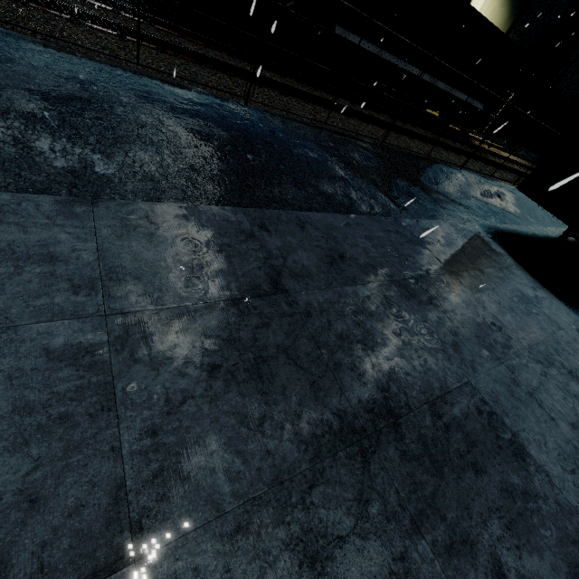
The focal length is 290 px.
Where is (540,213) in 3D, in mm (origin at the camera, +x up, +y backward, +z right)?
(3080, -11664, 10115)

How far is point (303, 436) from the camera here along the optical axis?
1.75 metres

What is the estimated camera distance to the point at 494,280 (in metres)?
4.44

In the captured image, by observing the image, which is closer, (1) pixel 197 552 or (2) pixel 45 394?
(1) pixel 197 552

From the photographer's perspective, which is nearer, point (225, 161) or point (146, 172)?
point (146, 172)

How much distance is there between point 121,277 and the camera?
2.03 m

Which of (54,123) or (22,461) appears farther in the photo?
(54,123)

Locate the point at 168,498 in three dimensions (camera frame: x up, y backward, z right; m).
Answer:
(-0.96, -1.33, -0.56)

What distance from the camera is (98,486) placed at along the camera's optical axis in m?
1.27

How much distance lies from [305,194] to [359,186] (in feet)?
5.07

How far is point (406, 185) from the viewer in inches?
293

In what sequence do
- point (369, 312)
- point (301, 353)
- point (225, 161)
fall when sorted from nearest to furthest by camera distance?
1. point (301, 353)
2. point (369, 312)
3. point (225, 161)

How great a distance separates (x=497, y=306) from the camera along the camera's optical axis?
387 centimetres

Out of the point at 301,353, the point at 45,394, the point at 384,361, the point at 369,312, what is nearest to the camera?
the point at 45,394

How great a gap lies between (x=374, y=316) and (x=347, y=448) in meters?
1.30

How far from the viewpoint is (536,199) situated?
5156mm

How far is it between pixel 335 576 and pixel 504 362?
272cm

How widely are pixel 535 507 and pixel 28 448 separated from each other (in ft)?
10.0

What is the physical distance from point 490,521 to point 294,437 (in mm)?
1370

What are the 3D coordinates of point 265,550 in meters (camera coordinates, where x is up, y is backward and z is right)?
(-1.20, -1.33, -0.11)

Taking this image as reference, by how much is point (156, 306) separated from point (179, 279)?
0.31 m

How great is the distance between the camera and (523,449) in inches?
91.8

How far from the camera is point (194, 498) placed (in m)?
1.37
